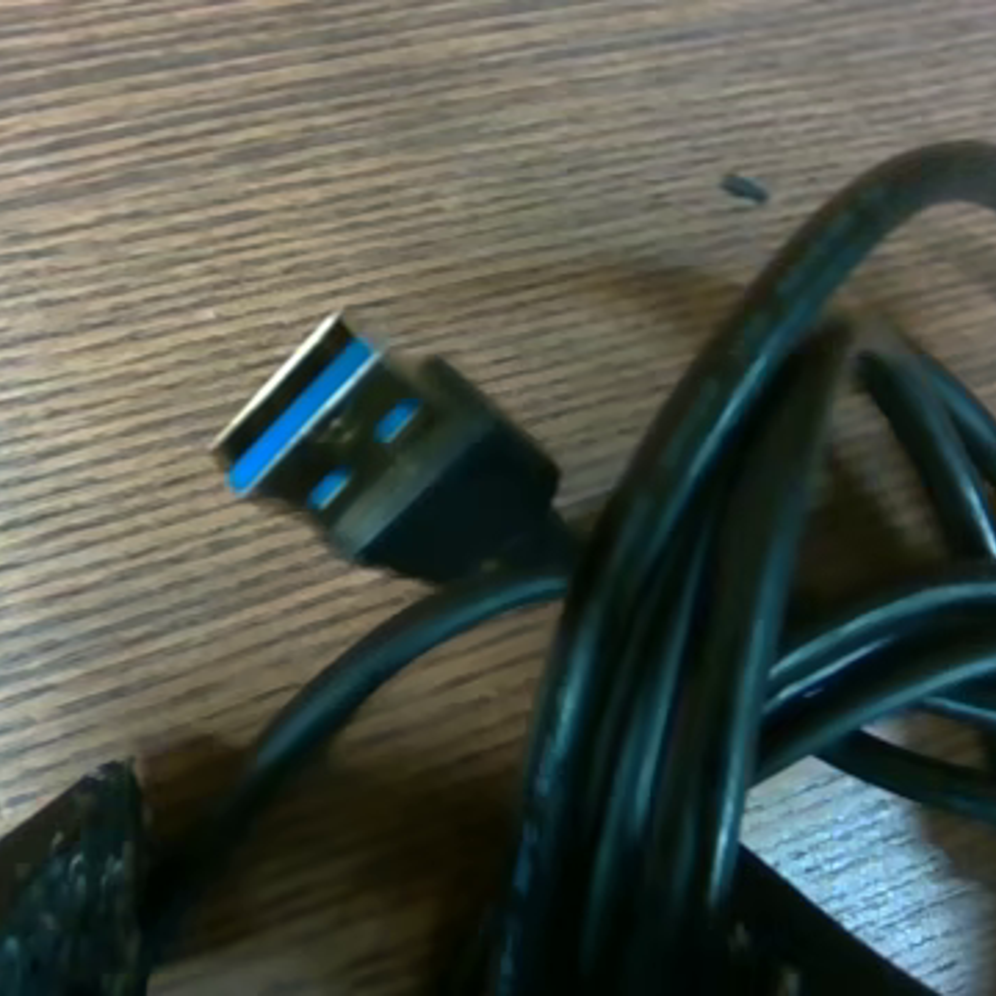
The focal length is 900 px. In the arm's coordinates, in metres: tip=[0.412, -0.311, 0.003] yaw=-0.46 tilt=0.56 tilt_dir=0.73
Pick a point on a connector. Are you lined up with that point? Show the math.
Connector: pixel (369, 441)
Spot straight below the gripper: (362, 791)
Offset right in the image ≈ -0.002 m
Offset up in the image ≈ 0.040 m
Image right, in the arm's axes = (cos(yaw), sin(yaw)) = (cos(-0.46), sin(-0.46)) = (0.896, -0.444)
Image up, in the arm's axes = (-sin(yaw), cos(yaw)) = (0.444, 0.896)
Move = offset right × image right + offset up × image up = -0.002 × (0.896, -0.444) + 0.040 × (0.444, 0.896) = (0.016, 0.037) m
New position = tip + move = (0.412, -0.311) + (0.016, 0.037) = (0.428, -0.274) m
Distance to move = √(0.016² + 0.037²) = 0.040 m
Lined up (within 0.02 m)? 0.040 ≥ 0.02, so no
